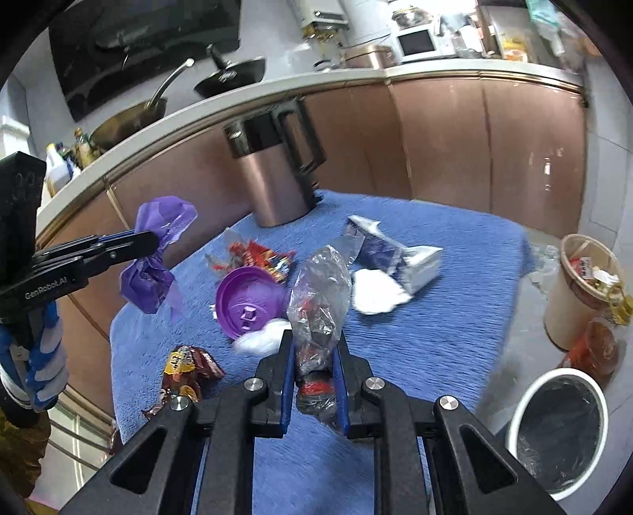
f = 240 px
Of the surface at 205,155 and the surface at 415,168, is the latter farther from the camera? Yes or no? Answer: yes
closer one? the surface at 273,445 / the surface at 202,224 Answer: the surface at 273,445
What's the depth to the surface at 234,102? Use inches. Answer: 20.4 inches
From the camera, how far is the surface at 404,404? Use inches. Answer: 2.5 inches
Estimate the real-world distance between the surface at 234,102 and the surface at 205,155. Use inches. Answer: 6.7 inches
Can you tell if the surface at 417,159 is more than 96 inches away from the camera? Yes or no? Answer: no
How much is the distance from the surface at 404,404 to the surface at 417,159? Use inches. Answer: 48.7 inches
